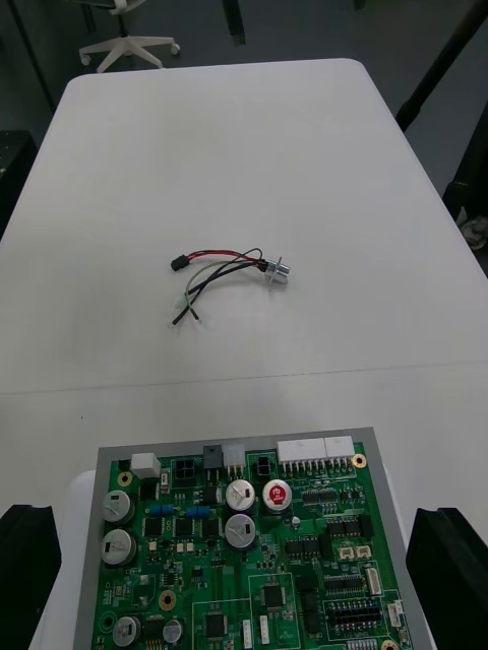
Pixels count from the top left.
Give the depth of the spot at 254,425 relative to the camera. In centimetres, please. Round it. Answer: 44 cm
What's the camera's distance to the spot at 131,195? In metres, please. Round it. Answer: 0.69 m
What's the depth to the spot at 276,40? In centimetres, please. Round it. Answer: 300 cm
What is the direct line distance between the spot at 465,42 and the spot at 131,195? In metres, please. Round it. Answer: 0.87 m
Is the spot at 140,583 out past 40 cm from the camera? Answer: No
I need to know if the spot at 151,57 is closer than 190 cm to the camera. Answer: No
